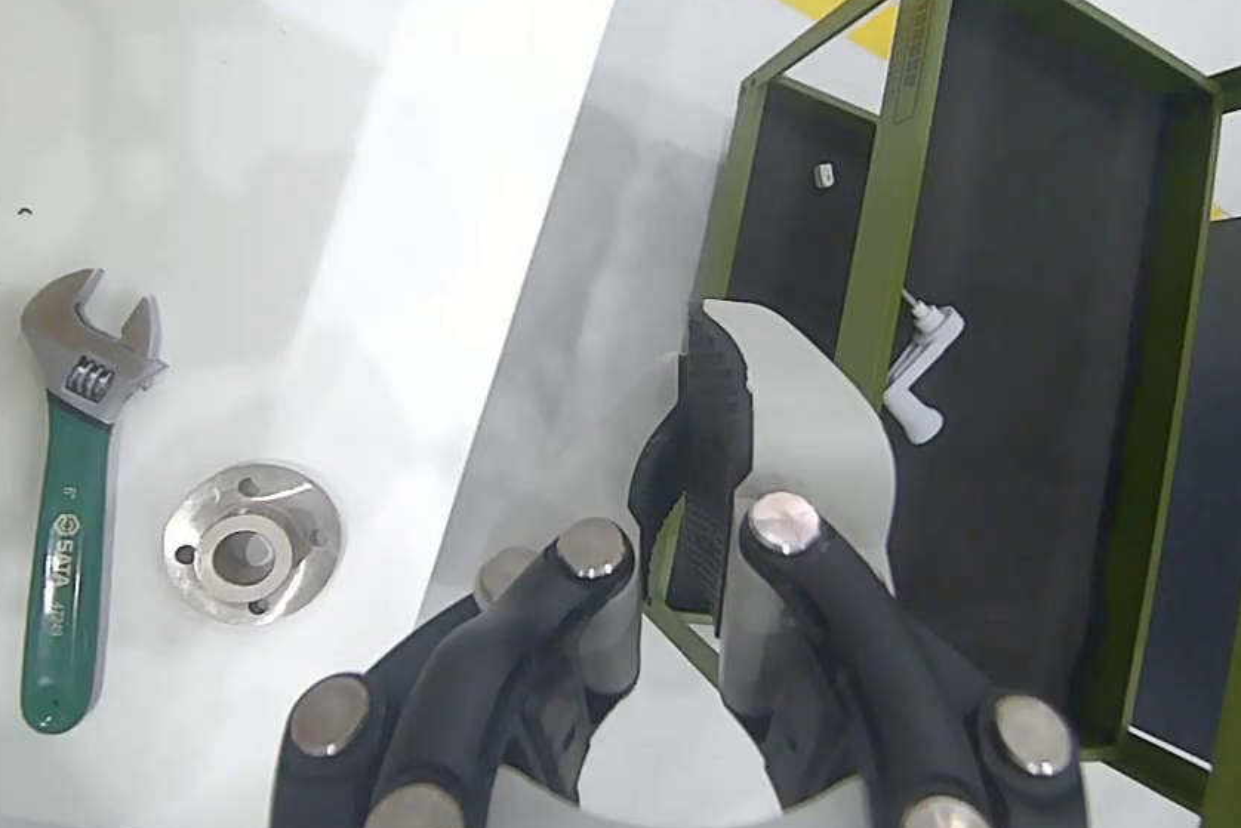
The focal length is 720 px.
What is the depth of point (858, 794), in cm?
6.2
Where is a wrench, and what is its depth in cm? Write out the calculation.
Location: (89, 372)
Opposite edges: (92, 268), (92, 698)
Apparent size = 698 - 268 = 430 px
Physical size ~ 14.9 cm
Depth = focal length * physical size / apparent size = 720 * 14.9 / 430 = 24.9 cm
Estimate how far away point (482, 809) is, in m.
0.06
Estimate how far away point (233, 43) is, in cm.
25.0
